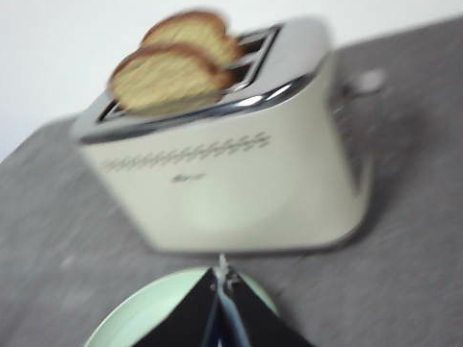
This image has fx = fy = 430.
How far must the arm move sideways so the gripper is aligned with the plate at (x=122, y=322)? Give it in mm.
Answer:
95mm left
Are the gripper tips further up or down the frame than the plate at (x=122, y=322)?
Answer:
up
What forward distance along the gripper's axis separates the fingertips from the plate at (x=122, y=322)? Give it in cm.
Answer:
23.2cm
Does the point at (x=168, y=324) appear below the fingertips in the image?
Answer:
yes
